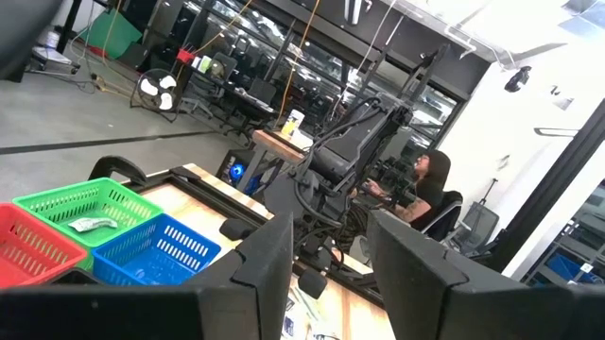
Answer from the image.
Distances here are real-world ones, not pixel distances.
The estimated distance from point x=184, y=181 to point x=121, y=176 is 0.14 meters.
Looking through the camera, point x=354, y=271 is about 0.74 meters away.
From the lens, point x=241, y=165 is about 2.48 meters away.
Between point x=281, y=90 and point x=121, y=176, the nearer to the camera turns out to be point x=121, y=176.
